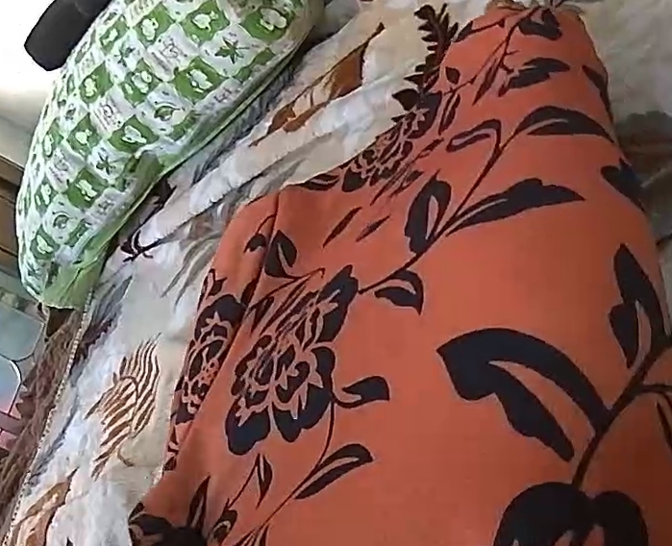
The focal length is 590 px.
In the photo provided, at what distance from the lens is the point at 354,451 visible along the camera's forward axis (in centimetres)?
15.6

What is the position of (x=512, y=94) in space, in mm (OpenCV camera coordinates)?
(63, -65, 198)

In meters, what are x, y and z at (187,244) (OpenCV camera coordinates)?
(-0.134, -0.028, 0.532)

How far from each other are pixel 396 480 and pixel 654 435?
64mm

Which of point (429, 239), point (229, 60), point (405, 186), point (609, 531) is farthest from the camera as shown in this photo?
point (229, 60)

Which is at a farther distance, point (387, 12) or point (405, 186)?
point (387, 12)

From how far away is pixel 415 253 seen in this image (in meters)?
0.184

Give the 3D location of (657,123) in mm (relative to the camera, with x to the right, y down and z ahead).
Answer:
(134, -70, 218)

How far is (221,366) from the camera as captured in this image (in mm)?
256

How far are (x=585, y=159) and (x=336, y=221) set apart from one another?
134 millimetres

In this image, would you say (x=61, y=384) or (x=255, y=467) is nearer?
(x=255, y=467)

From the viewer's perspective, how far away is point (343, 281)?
0.714 feet

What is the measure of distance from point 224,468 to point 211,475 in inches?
0.39

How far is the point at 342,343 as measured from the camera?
0.627 ft

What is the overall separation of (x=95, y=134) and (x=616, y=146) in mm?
539

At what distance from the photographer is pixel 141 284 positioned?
0.607 m

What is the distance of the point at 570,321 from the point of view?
12.7 centimetres

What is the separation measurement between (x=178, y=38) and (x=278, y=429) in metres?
0.447

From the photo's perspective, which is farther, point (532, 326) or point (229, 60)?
point (229, 60)

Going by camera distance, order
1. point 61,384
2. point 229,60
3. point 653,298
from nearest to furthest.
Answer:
point 653,298, point 229,60, point 61,384

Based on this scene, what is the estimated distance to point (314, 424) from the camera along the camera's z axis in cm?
17.9

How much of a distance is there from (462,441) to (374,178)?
0.529 ft

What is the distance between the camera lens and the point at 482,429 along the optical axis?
0.414 feet
